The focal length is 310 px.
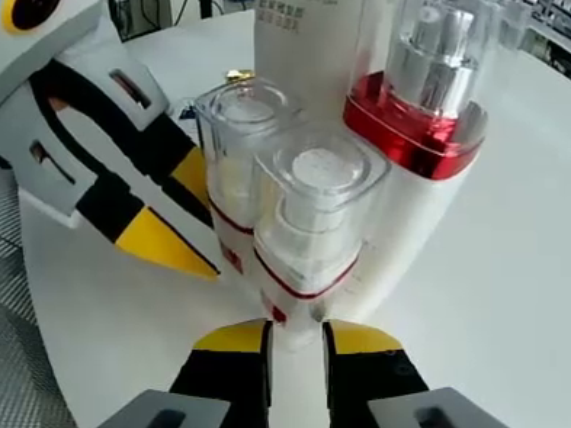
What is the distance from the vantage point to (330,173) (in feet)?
0.220

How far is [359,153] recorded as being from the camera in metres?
0.072

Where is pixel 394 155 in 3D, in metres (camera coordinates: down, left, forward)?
(-0.014, -0.027, 0.071)

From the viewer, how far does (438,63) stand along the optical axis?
56 millimetres

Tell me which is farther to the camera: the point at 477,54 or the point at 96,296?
the point at 96,296

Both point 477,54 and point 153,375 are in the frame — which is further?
point 153,375

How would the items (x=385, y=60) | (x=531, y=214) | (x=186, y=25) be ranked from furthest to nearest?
1. (x=186, y=25)
2. (x=531, y=214)
3. (x=385, y=60)

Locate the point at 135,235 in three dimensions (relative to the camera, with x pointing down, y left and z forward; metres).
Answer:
(0.010, 0.060, 0.113)

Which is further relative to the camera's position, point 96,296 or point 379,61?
point 96,296

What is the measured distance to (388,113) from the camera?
0.071 metres

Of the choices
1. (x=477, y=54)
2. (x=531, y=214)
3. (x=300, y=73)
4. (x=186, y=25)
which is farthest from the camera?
(x=186, y=25)

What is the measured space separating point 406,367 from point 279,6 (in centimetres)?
11.9

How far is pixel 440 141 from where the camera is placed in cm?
6.5

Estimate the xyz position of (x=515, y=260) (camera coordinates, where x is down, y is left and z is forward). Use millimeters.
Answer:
(41, -176, 188)

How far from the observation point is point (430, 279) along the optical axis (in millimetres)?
182

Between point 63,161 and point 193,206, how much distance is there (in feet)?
0.213

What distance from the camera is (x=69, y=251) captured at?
18.4 centimetres

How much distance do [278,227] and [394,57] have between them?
0.052 metres

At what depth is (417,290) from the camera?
6.97 inches

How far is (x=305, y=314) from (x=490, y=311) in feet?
0.469

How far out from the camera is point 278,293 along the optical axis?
0.101 meters

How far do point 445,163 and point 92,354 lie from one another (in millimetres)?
195

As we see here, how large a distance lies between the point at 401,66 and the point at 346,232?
4.3 cm
